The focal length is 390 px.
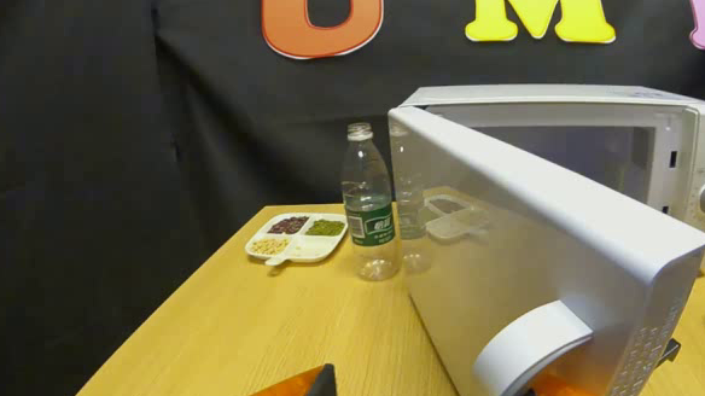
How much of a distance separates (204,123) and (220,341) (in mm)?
638

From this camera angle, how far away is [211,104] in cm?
87.0

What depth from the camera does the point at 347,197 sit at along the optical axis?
50.1 centimetres

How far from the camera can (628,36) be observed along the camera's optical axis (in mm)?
667

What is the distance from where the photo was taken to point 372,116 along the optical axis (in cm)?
83.4

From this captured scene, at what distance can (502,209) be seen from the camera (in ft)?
0.522

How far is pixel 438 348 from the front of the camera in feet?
1.106

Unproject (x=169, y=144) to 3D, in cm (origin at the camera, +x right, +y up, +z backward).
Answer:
(-45.3, 14.7, -86.3)

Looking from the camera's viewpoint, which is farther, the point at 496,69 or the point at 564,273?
the point at 496,69

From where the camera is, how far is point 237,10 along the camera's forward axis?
793mm

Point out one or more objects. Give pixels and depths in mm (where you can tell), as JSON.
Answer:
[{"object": "white microwave", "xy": [624, 140], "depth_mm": 427}, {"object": "clear water bottle", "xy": [370, 207]}, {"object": "wooden table", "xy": [334, 333], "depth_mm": 419}]

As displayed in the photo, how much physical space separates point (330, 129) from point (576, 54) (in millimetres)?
605

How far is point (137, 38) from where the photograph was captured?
0.751m

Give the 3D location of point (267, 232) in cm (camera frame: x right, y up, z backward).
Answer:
(-15.5, -6.9, -68.4)

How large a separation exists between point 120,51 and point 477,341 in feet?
3.120

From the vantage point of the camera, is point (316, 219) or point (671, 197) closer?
point (671, 197)

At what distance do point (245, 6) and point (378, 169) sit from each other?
63.2 centimetres

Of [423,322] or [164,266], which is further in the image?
[164,266]
